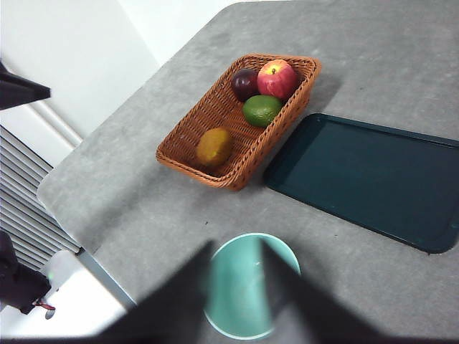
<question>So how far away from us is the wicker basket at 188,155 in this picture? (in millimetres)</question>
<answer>607 mm from the camera.</answer>
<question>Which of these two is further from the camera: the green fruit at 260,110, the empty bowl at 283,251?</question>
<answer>The green fruit, I'd say.</answer>
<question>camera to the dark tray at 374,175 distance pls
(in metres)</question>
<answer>I'd estimate 0.444 m.</answer>
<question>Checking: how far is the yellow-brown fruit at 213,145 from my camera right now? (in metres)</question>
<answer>The depth is 0.534 m.</answer>
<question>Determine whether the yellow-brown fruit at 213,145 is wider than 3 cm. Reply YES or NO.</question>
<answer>YES</answer>
